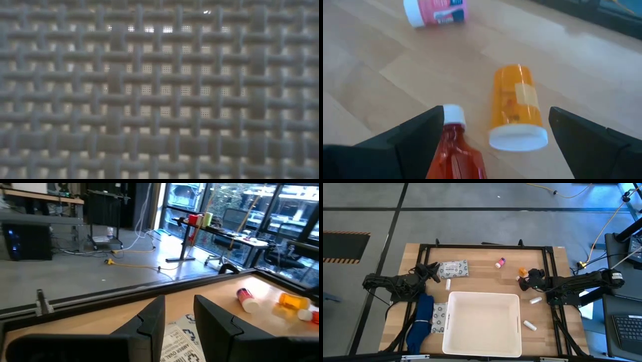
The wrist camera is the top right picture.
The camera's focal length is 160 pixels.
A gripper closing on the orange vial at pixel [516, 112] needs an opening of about 3.7 cm.
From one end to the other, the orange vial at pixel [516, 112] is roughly 7.7 cm.
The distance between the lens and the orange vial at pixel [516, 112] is 12.2 cm.
